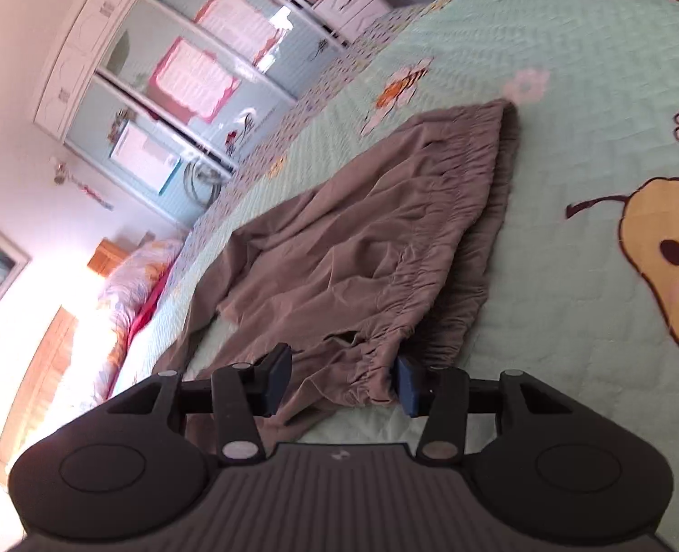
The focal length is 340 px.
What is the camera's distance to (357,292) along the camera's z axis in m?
0.186

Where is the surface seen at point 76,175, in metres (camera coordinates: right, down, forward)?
(-2.095, -0.793, 2.021)

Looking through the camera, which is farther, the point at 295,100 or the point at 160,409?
the point at 295,100

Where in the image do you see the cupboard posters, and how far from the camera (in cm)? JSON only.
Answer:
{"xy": [196, 74], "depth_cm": 190.9}

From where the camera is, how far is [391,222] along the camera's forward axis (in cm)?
19.8

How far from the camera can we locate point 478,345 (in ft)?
0.470

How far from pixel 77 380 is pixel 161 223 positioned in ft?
5.854

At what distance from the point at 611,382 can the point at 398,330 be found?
0.301 feet

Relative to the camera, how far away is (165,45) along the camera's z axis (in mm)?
1732

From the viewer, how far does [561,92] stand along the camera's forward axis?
6.69 inches

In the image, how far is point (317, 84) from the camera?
1.199 m

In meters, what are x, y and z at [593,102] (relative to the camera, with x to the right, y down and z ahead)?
(0.154, -0.105, 0.144)

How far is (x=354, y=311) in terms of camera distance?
182mm

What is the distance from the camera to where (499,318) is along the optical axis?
0.142 m

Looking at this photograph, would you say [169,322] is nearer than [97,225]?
Yes

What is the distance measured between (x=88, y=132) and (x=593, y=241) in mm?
3109

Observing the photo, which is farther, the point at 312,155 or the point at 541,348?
the point at 312,155

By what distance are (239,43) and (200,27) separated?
1.022 feet
